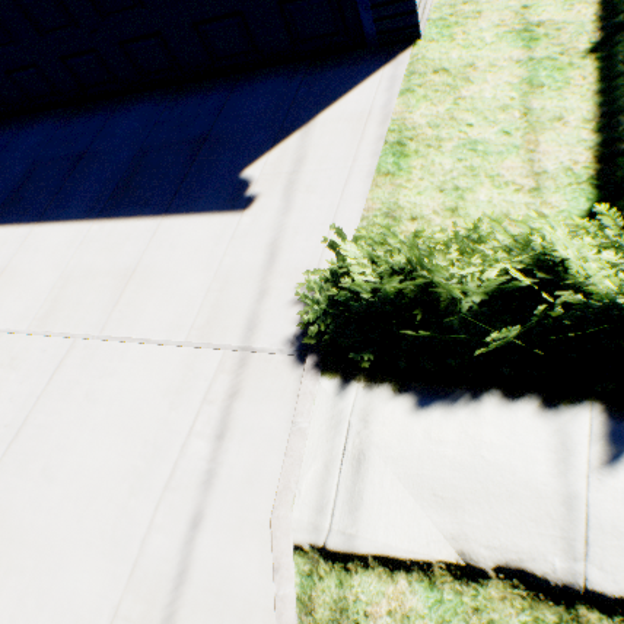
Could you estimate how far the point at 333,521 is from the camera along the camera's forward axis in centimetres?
324

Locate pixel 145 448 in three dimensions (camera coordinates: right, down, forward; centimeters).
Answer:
(-153, 128, 429)

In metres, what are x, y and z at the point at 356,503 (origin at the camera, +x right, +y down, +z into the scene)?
(0.33, 1.41, 3.26)

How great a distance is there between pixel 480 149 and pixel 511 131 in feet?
1.21

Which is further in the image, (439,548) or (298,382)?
(298,382)

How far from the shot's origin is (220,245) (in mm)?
5673

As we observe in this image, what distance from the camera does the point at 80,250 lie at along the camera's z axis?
669 cm

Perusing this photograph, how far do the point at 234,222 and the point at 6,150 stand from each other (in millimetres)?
6432

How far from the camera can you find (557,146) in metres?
4.71

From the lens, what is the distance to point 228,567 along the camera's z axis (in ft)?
11.0

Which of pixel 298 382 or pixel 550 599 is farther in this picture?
pixel 298 382

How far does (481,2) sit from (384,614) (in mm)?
7491

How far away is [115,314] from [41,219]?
3.02m

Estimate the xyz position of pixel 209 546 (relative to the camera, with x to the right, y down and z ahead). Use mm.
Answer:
(-796, 1839, 3512)

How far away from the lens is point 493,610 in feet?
8.49

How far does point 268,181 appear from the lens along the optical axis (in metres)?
6.06

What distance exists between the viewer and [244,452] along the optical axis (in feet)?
12.8

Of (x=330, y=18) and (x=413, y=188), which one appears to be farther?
(x=330, y=18)

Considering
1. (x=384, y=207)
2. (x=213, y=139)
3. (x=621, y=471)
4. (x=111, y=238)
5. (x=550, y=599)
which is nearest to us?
(x=550, y=599)

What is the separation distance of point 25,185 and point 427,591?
882 cm

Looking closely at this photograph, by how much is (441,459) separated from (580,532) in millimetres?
964

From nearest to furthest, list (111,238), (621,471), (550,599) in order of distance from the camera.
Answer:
(550,599), (621,471), (111,238)

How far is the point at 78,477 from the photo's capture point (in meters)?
4.35
